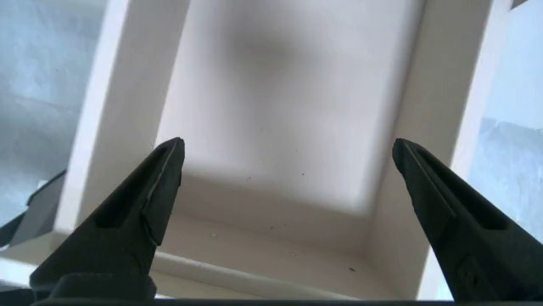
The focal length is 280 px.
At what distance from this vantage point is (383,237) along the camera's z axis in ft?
1.054

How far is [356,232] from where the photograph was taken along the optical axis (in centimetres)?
37.0

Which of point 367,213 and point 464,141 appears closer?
point 464,141

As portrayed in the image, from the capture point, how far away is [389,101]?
1.163ft

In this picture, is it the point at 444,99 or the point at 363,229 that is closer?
the point at 444,99

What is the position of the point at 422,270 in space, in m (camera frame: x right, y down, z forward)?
(0.131, 0.101, 0.234)

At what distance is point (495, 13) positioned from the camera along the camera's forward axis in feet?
0.761

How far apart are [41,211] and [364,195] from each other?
1.835ft

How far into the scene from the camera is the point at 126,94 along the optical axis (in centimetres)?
26.9

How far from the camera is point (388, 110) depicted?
35.5cm

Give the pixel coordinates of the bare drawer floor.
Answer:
(288, 101)

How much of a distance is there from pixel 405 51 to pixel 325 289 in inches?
11.59

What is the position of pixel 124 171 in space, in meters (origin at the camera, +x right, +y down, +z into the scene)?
(-0.159, 0.021, 0.300)

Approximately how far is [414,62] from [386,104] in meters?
0.064

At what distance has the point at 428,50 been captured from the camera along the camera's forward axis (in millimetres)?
317

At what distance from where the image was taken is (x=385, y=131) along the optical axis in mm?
354

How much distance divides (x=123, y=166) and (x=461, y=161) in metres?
0.327
